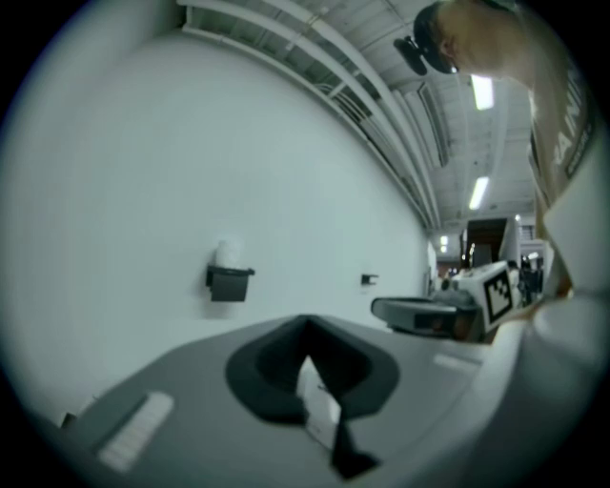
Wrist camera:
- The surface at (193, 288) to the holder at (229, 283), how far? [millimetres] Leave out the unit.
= 163
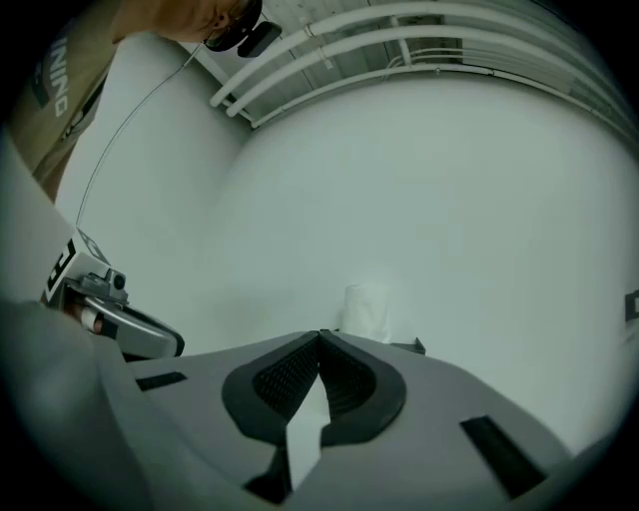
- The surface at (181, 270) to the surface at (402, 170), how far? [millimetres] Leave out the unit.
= 1197
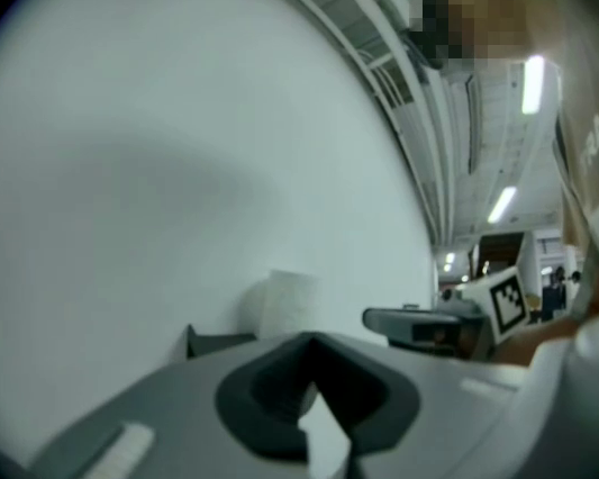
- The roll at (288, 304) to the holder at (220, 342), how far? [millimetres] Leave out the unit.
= 100
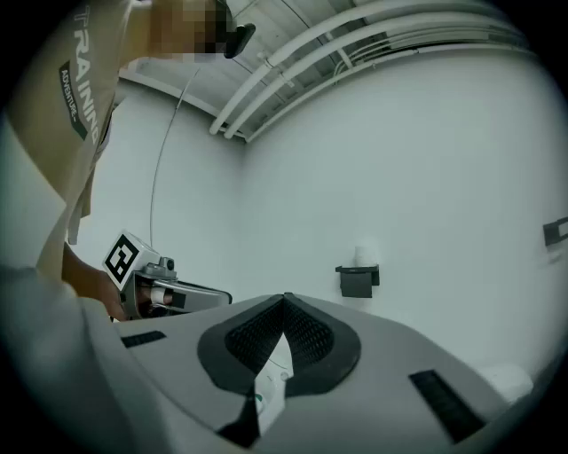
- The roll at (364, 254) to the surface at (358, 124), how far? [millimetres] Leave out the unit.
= 777
